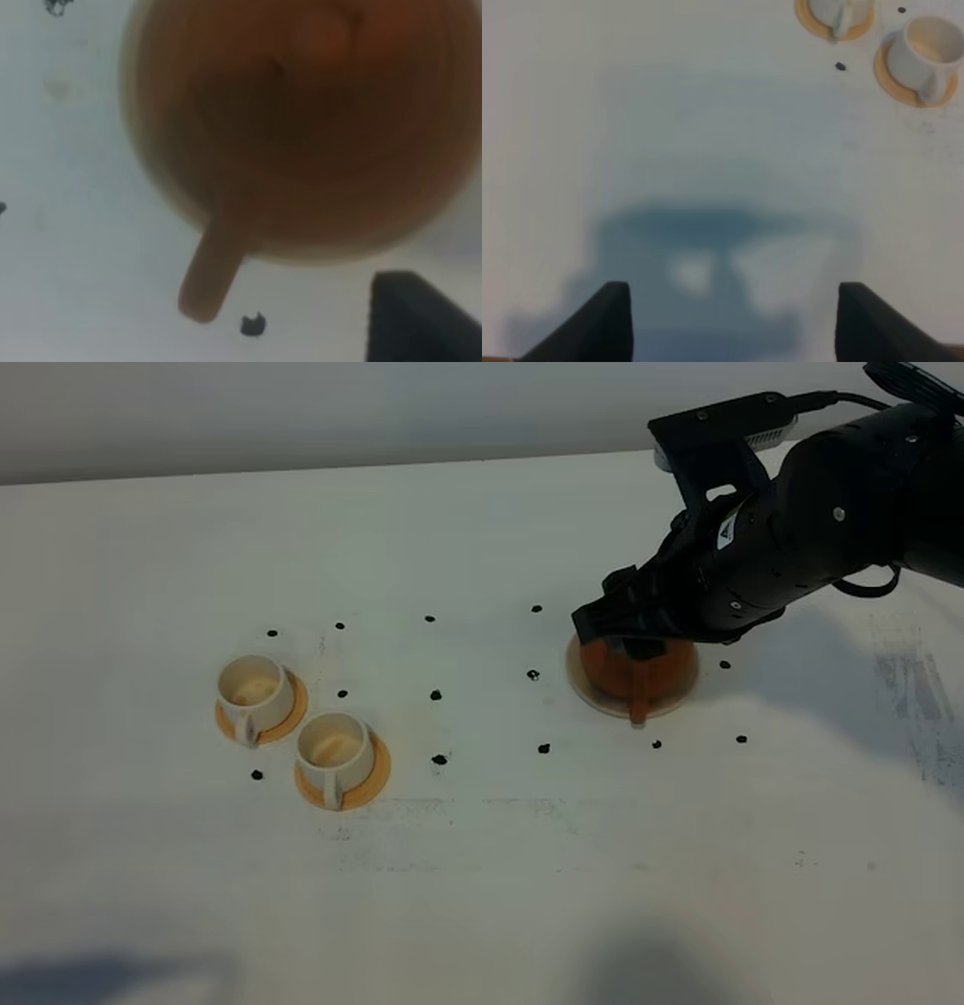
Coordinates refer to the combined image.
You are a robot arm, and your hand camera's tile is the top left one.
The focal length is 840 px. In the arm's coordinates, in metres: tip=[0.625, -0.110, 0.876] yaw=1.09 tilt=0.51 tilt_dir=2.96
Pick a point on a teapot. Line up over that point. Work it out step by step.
Teapot: at (316, 76)
Going straight down, the gripper lands at: (205, 263)
Error right in the image ≈ 0.025 m
Error up in the image ≈ 0.042 m
Image right, in the arm's axes = (cos(yaw), sin(yaw)) = (cos(1.09), sin(1.09)) = (0.462, 0.887)
Image up, in the arm's axes = (-sin(yaw), cos(yaw)) = (-0.887, 0.462)
Move = error right × image right + error up × image up = 0.025 × (0.462, 0.887) + 0.042 × (-0.887, 0.462) = (-0.026, 0.042) m
Goal = tip + move = (0.625, -0.110) + (-0.026, 0.042) = (0.599, -0.068) m
Distance to move = √((-0.026)² + 0.042²) = 0.049 m
Already lined up (within 0.02 m)? 0.049 ≥ 0.02, so no
